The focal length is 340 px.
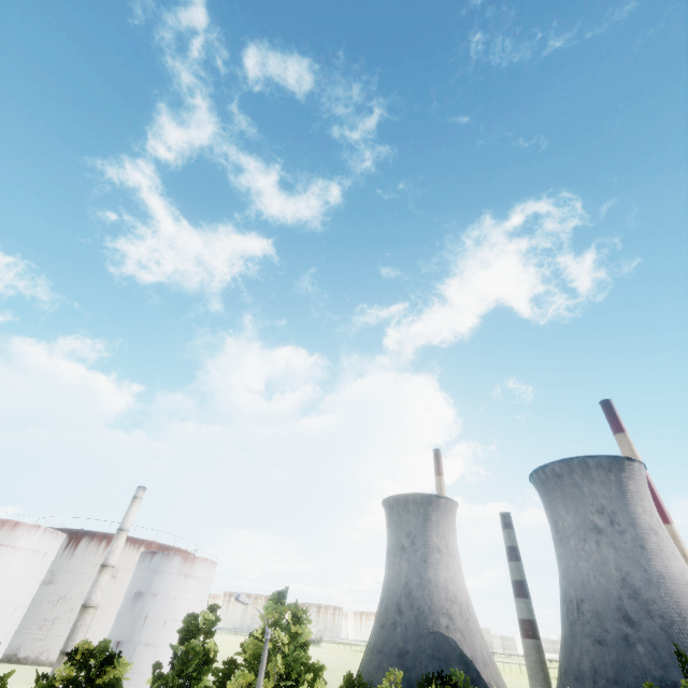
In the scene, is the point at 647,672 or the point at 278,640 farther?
the point at 647,672

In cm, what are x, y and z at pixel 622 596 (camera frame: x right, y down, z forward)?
(5028, 4543, 6200)

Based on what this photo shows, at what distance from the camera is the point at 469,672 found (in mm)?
77125

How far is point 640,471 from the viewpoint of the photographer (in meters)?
76.6

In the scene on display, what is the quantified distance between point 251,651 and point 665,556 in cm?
8183

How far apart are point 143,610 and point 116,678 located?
3048cm

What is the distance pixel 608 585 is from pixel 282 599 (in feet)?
237

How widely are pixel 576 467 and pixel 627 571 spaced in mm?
20009

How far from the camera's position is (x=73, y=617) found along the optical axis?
233 feet

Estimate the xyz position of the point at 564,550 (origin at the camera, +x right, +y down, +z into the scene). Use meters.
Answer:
(47.52, 44.52, 74.00)

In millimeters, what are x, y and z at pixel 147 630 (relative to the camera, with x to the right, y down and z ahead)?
(-28783, 42031, 50469)

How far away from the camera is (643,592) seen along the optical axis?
200 ft

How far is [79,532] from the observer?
261ft

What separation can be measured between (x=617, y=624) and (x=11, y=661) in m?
112

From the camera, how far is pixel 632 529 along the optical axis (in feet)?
224

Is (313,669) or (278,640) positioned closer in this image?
(278,640)

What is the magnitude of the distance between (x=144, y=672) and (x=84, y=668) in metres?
29.7

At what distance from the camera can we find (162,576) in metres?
54.6

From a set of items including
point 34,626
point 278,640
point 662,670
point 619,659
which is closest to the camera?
point 278,640

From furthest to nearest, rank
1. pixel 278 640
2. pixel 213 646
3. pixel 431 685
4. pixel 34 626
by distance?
1. pixel 34 626
2. pixel 213 646
3. pixel 278 640
4. pixel 431 685

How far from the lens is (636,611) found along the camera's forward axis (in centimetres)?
5959

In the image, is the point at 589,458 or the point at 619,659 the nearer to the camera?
the point at 619,659

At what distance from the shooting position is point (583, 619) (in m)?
64.4
